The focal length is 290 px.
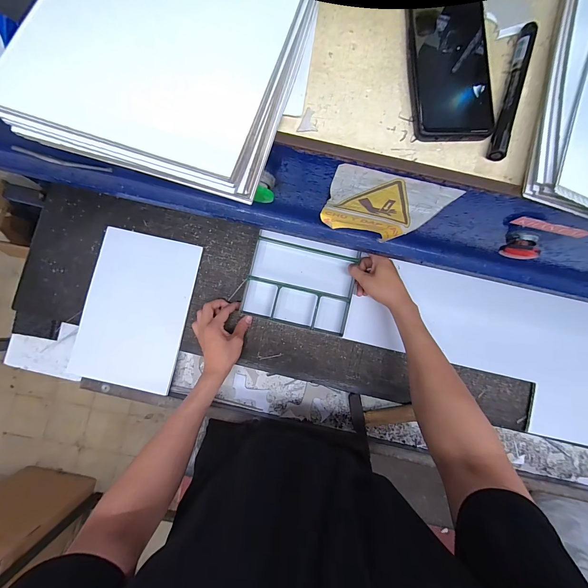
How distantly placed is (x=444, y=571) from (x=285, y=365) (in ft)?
1.253

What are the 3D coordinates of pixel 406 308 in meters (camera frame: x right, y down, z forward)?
(0.184, 0.024, 0.476)

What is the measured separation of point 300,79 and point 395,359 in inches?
19.37

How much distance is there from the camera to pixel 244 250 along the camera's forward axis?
0.596 m

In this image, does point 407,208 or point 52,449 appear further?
point 52,449

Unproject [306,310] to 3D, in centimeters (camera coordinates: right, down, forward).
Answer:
(2.5, 3.3, 57.9)

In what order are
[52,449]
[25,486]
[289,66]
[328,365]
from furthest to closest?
1. [52,449]
2. [25,486]
3. [328,365]
4. [289,66]

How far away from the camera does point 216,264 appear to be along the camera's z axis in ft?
1.950

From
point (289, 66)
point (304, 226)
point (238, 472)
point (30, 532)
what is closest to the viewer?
point (289, 66)

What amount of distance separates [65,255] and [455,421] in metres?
0.752

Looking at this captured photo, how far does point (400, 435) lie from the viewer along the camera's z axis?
59.7 cm

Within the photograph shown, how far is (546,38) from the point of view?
0.299m

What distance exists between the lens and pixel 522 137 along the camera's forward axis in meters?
0.290

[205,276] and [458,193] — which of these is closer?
[458,193]

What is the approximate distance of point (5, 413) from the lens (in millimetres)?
1462

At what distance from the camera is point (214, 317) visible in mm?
540

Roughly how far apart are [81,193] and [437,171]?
671 millimetres

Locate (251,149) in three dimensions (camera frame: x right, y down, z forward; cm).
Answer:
(-3.6, -12.2, 24.6)

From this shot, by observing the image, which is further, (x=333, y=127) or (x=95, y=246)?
(x=95, y=246)

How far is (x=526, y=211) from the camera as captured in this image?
0.295m

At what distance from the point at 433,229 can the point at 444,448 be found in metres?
0.287

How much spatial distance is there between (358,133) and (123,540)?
0.516 m

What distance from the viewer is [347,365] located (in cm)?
58.3
